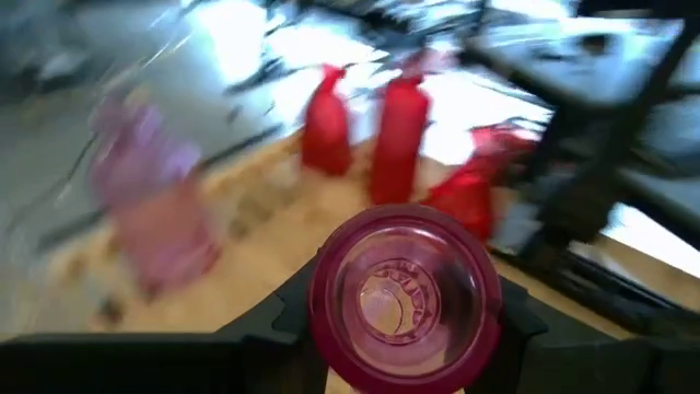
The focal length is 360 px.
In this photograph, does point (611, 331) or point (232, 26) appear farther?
point (232, 26)

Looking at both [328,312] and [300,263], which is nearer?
[328,312]

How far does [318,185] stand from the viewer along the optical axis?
0.364 metres

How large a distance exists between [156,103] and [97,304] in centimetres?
278.0

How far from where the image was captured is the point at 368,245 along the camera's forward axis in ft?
0.262

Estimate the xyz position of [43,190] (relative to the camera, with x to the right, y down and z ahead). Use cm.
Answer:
(-159.0, -5.0, 179.6)

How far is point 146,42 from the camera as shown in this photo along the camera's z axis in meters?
3.395

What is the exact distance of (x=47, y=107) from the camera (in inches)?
94.41

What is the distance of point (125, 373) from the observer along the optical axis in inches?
1.40

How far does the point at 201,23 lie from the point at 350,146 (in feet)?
14.244

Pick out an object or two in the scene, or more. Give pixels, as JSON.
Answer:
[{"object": "round pink glass vase", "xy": [400, 299]}]

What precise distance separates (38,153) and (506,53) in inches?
97.87

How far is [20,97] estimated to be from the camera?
2.453 metres

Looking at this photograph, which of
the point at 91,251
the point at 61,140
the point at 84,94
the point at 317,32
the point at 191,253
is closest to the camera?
the point at 191,253

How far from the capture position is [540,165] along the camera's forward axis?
703mm

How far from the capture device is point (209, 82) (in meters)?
2.924

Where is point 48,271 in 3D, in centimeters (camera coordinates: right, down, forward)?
(-22.9, 5.3, 26.3)

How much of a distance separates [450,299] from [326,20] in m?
3.212
